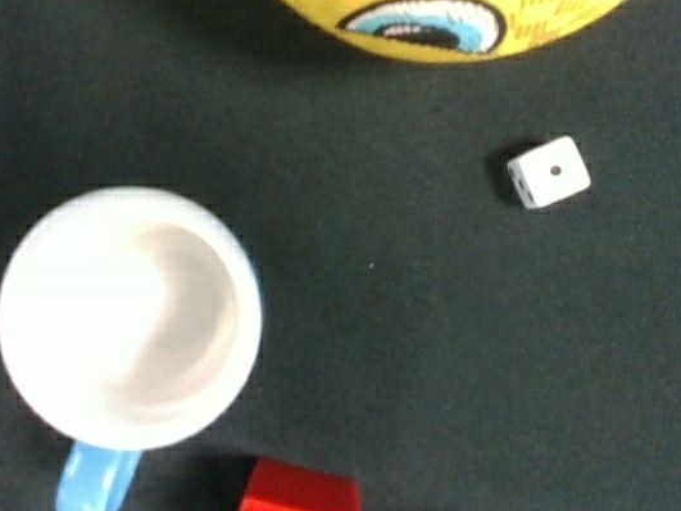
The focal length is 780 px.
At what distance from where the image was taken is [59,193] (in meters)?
0.24

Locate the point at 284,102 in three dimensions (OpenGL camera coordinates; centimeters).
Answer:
(-1.7, 4.7, -23.5)

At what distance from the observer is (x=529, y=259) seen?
23.7 cm

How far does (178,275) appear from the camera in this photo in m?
0.23

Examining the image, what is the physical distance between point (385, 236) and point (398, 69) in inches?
2.00

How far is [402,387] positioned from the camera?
0.24 m

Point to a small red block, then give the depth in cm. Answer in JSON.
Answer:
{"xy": [299, 507], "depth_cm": 20.4}

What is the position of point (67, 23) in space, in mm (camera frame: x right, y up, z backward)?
(-82, 70, -234)

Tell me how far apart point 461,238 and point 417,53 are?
7.7cm

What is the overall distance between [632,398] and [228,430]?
122mm

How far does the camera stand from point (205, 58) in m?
0.23

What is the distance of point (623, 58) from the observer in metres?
0.24

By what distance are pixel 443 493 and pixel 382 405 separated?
0.03m

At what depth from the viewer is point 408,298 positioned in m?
0.24

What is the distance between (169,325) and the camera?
229 millimetres

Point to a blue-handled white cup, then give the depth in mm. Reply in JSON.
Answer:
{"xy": [128, 319], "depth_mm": 225}
